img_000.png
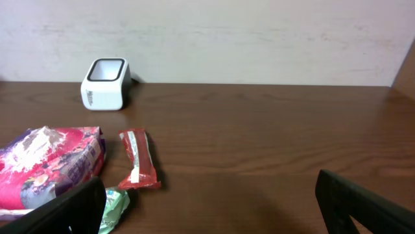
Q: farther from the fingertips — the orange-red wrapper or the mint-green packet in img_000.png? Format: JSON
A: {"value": "orange-red wrapper"}
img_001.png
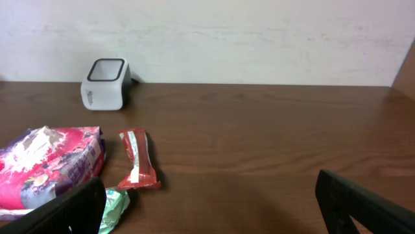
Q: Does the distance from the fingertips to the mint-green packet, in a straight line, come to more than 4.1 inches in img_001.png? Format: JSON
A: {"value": true}
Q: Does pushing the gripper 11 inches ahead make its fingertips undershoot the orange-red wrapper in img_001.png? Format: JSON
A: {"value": false}
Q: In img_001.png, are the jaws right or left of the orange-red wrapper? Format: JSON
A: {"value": "right"}
